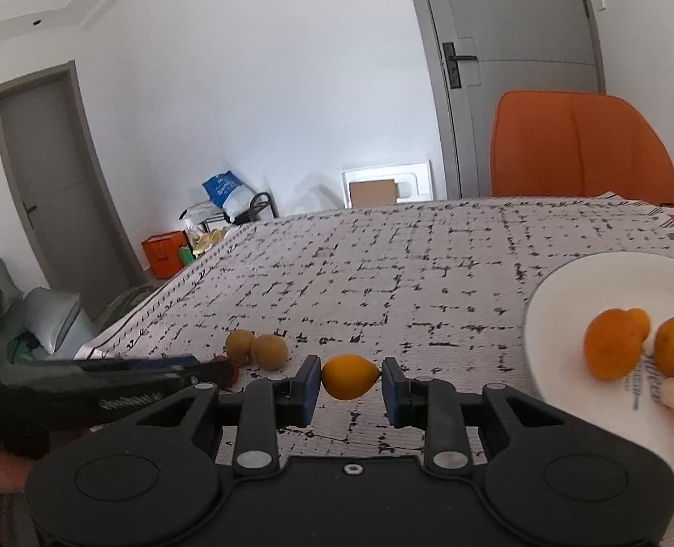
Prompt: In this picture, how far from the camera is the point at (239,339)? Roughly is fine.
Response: 10 inches

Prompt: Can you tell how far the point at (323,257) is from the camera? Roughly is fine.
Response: 15 inches

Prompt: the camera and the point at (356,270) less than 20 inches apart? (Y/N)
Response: Y

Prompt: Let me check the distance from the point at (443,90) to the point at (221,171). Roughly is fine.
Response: 55 inches

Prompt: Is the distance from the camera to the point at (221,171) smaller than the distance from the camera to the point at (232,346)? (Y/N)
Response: N

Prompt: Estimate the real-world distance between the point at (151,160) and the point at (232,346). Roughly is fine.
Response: 95 inches

